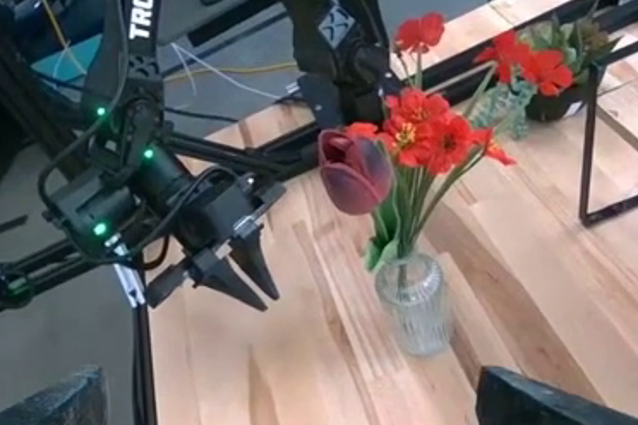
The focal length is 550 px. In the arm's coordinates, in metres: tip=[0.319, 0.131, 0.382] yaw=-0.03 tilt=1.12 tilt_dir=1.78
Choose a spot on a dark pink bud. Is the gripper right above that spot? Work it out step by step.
Dark pink bud: at (352, 168)
Spot straight below the gripper: below the image
Offset right in the image ≈ 0.003 m
Offset up in the image ≈ 0.172 m
Image right, in the arm's axes = (cos(yaw), sin(yaw)) = (cos(-0.03), sin(-0.03)) = (1.000, -0.030)
Image up, in the arm's axes = (-sin(yaw), cos(yaw)) = (0.030, 1.000)
Move = offset right * image right + offset up * image up = 0.003 * (1.000, -0.030) + 0.172 * (0.030, 1.000) = (0.008, 0.172) m
Target = tip + move = (0.319, 0.131) + (0.008, 0.172) = (0.327, 0.303) m
Distance to move = sqrt(0.008^2 + 0.172^2) = 0.172 m
Lined up (within 0.02 m)? 0.172 >= 0.02, so no
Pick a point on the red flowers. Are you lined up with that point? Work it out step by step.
Red flowers: at (431, 127)
Spot straight below the gripper: below the image
Offset right in the image ≈ 0.048 m
Offset up in the image ≈ 0.252 m
Image right, in the arm's axes = (cos(yaw), sin(yaw)) = (cos(-0.03), sin(-0.03)) = (1.000, -0.030)
Image up, in the arm's axes = (-sin(yaw), cos(yaw)) = (0.030, 1.000)
Move = offset right * image right + offset up * image up = 0.048 * (1.000, -0.030) + 0.252 * (0.030, 1.000) = (0.056, 0.251) m
Target = tip + move = (0.319, 0.131) + (0.056, 0.251) = (0.375, 0.382) m
Distance to move = sqrt(0.056^2 + 0.251^2) = 0.257 m
Lined up (within 0.02 m)? 0.257 >= 0.02, so no
